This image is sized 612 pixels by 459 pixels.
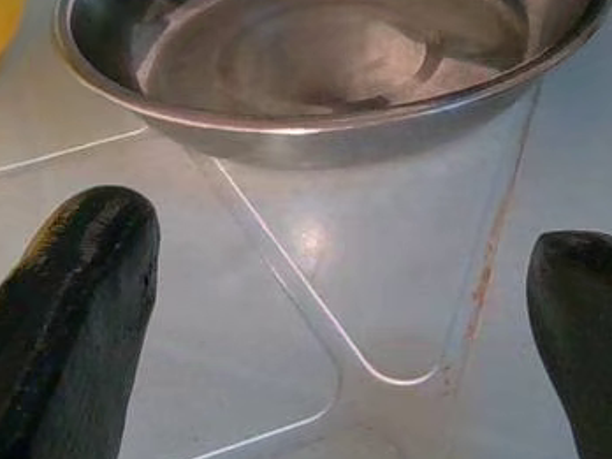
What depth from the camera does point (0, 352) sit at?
0.214 ft

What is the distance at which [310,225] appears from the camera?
18.7 cm

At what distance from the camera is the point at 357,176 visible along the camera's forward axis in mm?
199

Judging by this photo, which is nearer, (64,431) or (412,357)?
(64,431)

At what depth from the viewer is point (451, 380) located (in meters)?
0.15

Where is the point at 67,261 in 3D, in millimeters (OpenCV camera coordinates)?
(-26, 3, 79)

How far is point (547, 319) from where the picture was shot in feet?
0.33

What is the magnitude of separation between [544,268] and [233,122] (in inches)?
3.84

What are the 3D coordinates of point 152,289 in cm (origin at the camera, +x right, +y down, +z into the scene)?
(-2.3, 0.9, 10.6)

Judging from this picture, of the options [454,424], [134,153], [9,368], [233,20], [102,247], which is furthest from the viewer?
[233,20]

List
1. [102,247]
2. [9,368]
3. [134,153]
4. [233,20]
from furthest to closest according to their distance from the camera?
1. [233,20]
2. [134,153]
3. [102,247]
4. [9,368]

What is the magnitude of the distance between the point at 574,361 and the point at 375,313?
7.6 cm

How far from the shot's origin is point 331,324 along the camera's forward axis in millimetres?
164

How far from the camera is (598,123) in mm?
204

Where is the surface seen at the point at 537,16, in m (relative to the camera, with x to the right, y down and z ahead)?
(0.075, -0.069, 0.229)

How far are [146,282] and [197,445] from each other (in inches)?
2.27

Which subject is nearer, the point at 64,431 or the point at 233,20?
the point at 64,431

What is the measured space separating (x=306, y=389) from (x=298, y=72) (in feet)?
0.40

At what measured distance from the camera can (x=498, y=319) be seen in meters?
0.16

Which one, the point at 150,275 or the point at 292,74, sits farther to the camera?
the point at 292,74

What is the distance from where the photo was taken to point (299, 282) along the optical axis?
0.17m

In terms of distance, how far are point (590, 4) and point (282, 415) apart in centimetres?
13.7

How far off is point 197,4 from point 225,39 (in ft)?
0.08
